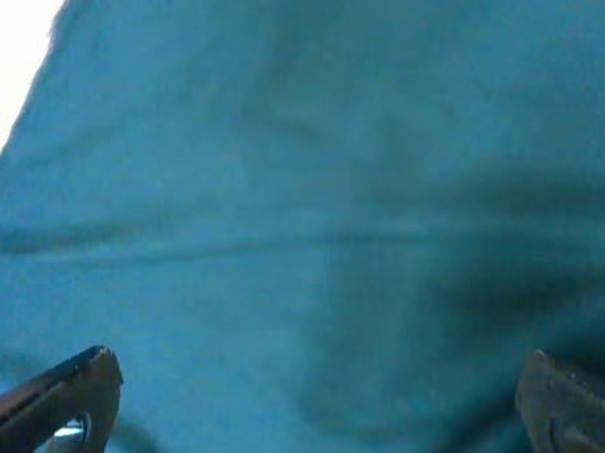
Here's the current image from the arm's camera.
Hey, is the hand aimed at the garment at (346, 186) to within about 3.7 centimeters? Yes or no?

Yes.

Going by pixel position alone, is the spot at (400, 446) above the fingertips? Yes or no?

No.

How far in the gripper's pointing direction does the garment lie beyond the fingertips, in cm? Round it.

Roughly 13 centimeters.

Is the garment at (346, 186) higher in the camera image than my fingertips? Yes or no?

Yes.

